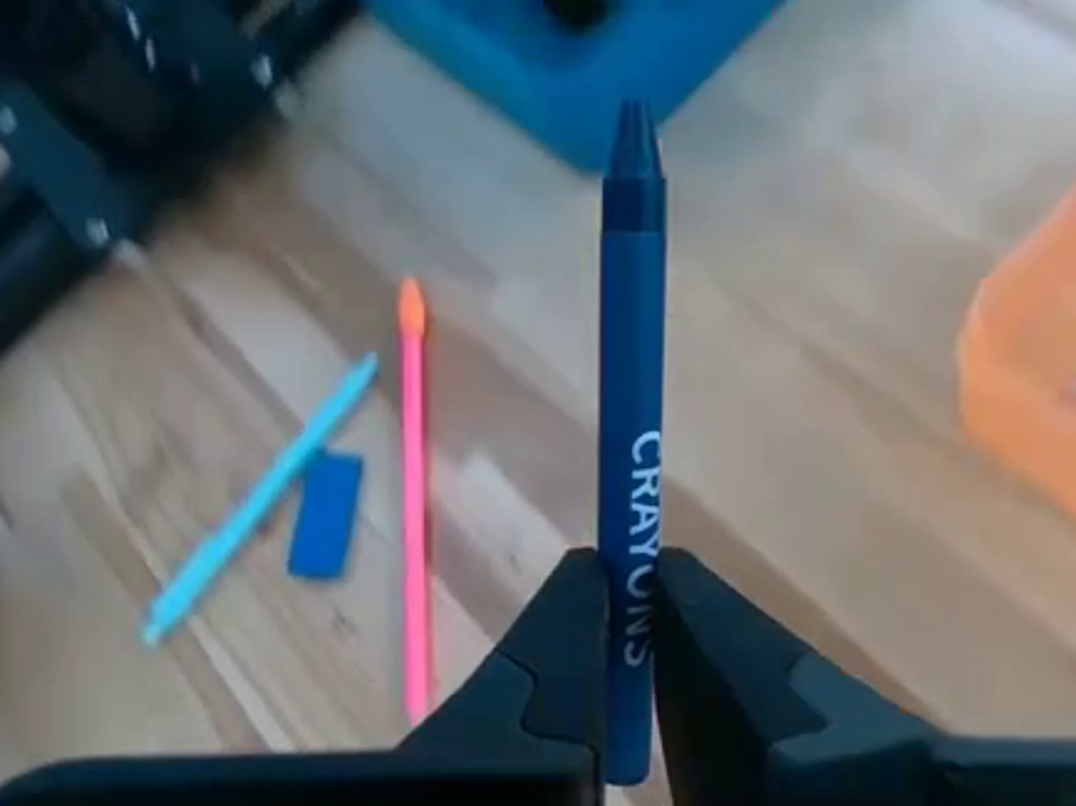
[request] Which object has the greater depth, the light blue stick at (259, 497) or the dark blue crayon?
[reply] The light blue stick
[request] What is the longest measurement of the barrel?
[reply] 3.3 inches
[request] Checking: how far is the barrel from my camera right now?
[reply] 3.9 inches
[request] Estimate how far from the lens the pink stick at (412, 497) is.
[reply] 12.2 inches
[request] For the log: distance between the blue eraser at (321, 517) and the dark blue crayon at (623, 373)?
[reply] 9.8 inches
